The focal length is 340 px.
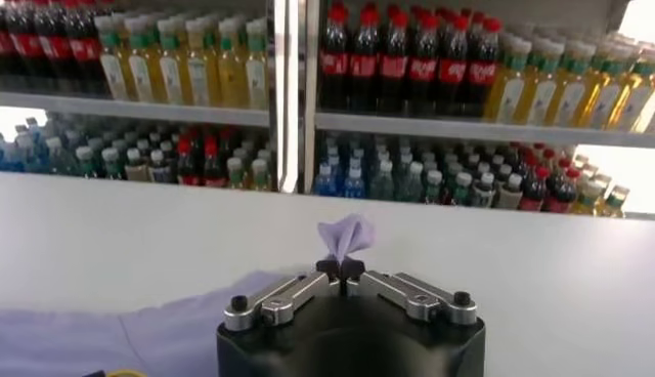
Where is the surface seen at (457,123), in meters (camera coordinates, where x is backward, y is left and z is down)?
(-0.833, -0.311, -0.170)

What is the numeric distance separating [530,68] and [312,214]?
75.2 centimetres

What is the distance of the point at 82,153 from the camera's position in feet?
3.072

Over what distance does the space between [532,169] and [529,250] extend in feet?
2.365

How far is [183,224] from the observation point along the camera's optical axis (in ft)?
1.017

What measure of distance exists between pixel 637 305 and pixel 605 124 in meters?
0.781

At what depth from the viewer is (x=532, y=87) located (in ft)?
2.641

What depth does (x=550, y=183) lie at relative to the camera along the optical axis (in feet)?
2.990

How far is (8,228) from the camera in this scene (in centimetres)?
29.3

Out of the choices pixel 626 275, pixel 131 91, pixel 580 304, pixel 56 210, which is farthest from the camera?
pixel 131 91

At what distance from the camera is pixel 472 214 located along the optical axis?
1.156ft

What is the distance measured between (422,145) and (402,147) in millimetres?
97

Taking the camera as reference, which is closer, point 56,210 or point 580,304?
point 580,304

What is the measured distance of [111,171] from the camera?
948 millimetres

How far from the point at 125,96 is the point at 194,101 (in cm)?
18.1

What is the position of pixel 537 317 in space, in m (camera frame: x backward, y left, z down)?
(-0.241, -0.147, 0.089)

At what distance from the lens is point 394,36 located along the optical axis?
0.782m

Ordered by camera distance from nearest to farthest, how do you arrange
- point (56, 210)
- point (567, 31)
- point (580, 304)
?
point (580, 304)
point (56, 210)
point (567, 31)

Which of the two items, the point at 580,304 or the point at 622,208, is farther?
the point at 622,208

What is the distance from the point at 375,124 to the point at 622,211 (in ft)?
2.397

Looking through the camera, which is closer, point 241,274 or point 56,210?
point 241,274

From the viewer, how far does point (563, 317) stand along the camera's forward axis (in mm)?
242

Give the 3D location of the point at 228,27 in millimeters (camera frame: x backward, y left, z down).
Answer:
(-803, 245, -393)
